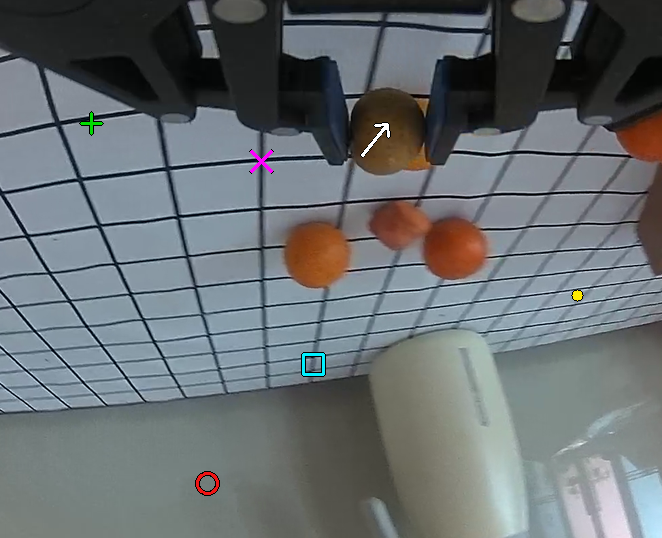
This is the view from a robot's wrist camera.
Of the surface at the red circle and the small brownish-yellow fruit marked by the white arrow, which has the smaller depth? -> small brownish-yellow fruit marked by the white arrow
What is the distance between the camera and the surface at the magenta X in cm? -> 24.9
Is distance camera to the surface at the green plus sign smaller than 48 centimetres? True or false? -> True
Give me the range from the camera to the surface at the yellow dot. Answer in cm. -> 49.0
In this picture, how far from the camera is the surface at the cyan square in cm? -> 51.0
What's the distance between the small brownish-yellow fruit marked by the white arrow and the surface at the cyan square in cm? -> 40.9
